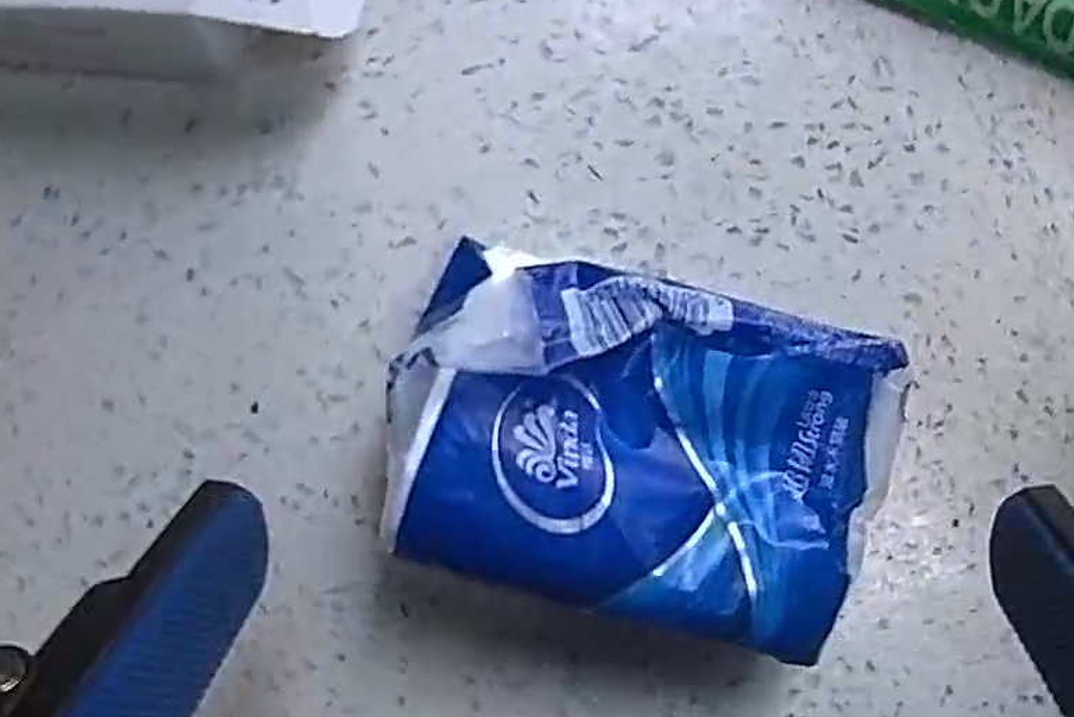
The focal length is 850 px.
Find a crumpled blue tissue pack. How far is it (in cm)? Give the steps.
Location: (638, 460)
Opposite edges: (588, 611), (678, 281)
Span in pixels = sqrt((678 - 588)^2 + (611 - 281)^2) = 342 px
Real span ≈ 5.7 cm
Distance = focal length * real span / span in pixels = 850 * 5.7 / 342 = 14.2 cm
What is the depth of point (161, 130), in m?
0.158
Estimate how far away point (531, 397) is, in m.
0.133
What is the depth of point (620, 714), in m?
0.141
